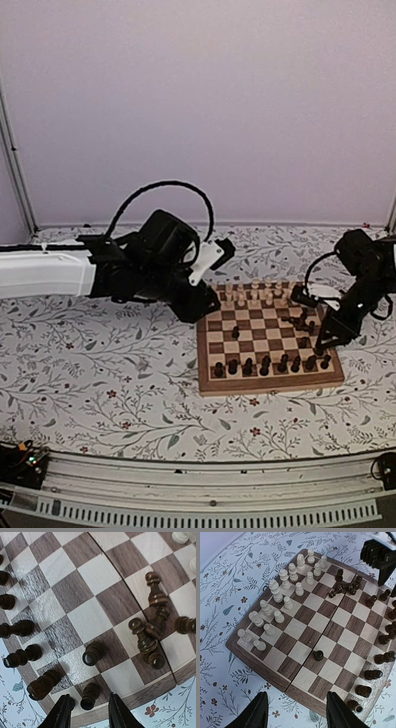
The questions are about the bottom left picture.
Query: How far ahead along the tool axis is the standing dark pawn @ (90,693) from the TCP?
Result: 1.4 centimetres
